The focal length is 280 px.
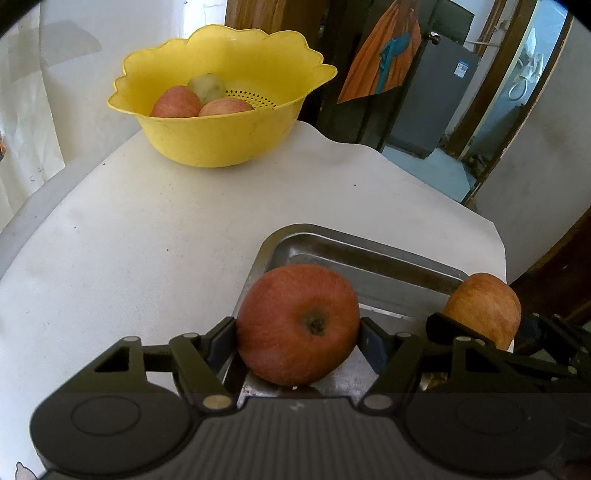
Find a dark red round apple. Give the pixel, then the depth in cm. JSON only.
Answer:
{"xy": [297, 324], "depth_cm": 11.5}

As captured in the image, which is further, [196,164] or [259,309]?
[196,164]

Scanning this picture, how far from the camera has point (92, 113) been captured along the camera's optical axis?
20.5 centimetres

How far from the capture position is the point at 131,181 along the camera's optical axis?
9.07 inches

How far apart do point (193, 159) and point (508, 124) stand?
231.9cm

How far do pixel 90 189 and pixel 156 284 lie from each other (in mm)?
146

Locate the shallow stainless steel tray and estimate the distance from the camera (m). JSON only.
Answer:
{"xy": [354, 254], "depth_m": 0.207}

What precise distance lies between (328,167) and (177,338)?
0.246 metres

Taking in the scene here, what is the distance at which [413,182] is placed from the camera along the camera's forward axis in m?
0.305

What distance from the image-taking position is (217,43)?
246 mm

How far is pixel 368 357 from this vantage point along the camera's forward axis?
115 millimetres

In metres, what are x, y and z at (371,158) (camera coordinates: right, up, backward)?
(0.094, 0.121, -0.317)

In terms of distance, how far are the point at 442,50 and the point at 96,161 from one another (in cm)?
175.3

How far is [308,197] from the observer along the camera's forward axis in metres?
0.255

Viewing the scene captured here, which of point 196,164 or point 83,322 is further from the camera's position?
point 196,164

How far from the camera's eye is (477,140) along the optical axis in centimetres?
169.6

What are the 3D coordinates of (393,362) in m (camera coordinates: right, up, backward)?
(0.031, -0.034, -0.078)

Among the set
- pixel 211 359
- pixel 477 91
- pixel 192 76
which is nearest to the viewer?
pixel 211 359

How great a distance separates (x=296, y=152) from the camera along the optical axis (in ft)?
0.966
